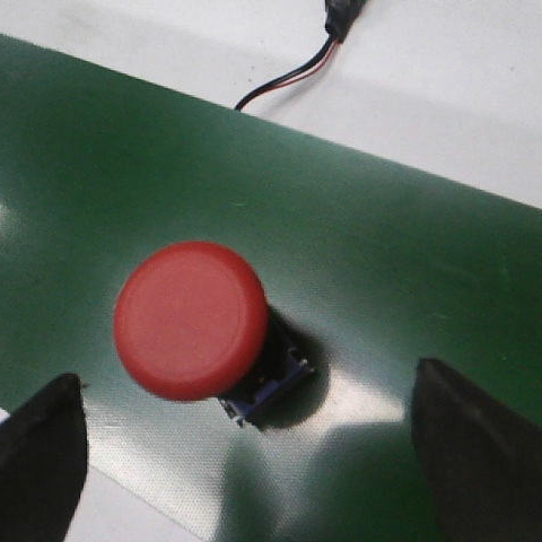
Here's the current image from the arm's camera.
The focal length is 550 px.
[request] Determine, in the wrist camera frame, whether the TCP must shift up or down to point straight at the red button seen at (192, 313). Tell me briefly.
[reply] Up, in its own frame.
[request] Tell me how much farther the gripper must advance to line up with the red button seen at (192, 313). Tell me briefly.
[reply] 11 mm forward.
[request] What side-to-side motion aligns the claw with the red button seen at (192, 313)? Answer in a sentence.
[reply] It comes to 14 mm to the left.
